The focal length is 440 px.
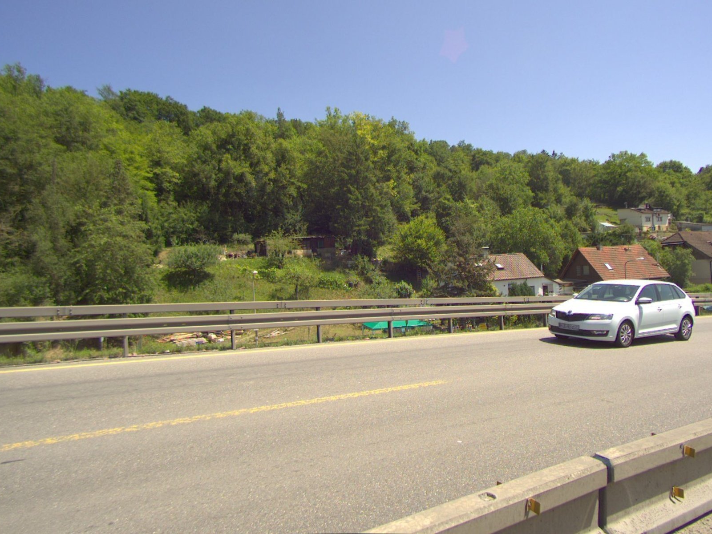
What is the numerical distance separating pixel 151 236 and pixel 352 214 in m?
25.9

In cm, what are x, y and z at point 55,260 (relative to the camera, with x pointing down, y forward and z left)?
(-47, 3599, 2443)

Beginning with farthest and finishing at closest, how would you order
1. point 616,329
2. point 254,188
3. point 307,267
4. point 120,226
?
point 254,188 > point 307,267 > point 120,226 > point 616,329

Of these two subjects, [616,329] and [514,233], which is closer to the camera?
[616,329]

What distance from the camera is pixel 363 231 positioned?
244ft

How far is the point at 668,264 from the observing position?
198 ft

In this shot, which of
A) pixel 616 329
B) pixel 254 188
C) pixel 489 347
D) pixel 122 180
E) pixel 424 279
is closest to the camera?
pixel 489 347

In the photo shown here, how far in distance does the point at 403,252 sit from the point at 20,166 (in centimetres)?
4372

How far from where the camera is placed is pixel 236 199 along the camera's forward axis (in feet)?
229

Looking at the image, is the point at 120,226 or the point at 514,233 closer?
the point at 120,226

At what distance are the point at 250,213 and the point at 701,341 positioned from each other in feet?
224

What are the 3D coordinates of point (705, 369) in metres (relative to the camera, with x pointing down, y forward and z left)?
(1.57, 6.90, -5.57)

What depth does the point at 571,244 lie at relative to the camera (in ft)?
221

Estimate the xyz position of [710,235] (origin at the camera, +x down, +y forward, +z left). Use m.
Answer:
(-4.57, 65.06, -53.22)

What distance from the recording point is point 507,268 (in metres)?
53.9

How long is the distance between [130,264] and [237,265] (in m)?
15.7

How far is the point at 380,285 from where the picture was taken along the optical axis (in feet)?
168

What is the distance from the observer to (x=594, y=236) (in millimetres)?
72474

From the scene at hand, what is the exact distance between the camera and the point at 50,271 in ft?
118

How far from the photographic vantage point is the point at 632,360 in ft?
24.6

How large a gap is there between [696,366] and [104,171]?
46546 millimetres

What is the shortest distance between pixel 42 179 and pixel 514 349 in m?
50.0

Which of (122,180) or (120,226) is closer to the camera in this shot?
(120,226)
